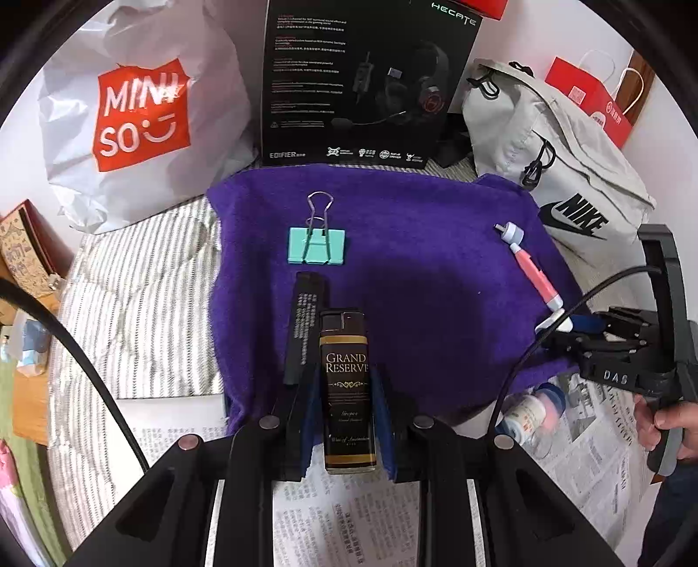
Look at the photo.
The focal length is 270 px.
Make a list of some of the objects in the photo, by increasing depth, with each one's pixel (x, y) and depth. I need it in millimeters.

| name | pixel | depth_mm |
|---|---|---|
| newspaper | [156, 424] | 129 |
| small plastic bottle | [544, 408] | 146 |
| teal binder clip | [309, 244] | 197 |
| purple towel | [448, 307] | 205 |

